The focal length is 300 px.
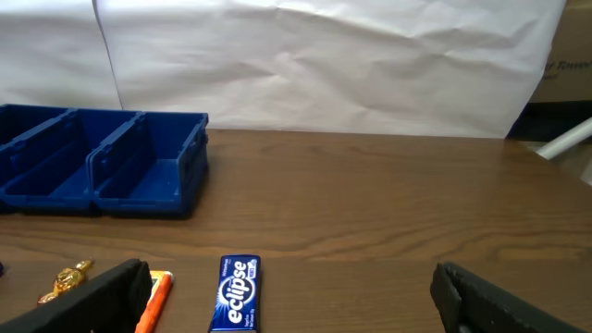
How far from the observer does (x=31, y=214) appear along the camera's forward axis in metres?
0.362

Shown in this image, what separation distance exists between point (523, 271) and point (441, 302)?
0.331 meters

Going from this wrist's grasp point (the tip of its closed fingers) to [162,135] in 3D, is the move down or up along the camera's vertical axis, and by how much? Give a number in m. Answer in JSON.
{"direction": "up", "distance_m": 0.083}

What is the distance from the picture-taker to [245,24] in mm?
504

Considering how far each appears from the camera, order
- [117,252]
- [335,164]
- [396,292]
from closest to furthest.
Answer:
1. [396,292]
2. [117,252]
3. [335,164]

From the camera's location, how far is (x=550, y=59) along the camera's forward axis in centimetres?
63.8

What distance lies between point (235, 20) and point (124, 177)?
0.304m

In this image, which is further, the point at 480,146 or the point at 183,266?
the point at 480,146

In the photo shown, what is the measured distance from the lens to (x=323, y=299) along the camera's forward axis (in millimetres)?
287

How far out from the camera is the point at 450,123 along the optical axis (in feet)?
2.121

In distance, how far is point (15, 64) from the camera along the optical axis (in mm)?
529

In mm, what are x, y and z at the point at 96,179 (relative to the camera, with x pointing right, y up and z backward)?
(-224, -12, -341)

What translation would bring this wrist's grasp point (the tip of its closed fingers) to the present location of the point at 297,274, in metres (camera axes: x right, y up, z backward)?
(0.003, -0.077, -0.211)

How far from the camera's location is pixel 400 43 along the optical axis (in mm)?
550

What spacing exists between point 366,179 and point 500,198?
0.204 m

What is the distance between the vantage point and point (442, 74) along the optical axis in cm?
58.6

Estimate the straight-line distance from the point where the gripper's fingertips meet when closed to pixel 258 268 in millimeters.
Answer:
199

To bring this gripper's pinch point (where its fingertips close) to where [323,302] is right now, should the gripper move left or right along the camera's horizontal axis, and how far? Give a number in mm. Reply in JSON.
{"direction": "right", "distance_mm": 27}

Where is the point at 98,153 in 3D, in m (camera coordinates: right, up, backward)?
(-0.219, 0.018, -0.337)

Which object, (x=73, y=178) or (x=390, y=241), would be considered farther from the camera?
(x=73, y=178)

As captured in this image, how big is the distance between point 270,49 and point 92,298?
521mm

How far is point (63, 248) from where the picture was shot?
12.56 inches

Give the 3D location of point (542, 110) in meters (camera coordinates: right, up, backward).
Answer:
(0.637, 0.151, -0.771)

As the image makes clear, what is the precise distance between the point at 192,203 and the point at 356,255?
0.706 feet

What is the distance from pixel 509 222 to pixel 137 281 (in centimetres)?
47.0

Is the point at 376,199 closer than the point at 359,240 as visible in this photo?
No

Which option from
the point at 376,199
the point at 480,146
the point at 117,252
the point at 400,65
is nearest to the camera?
the point at 117,252
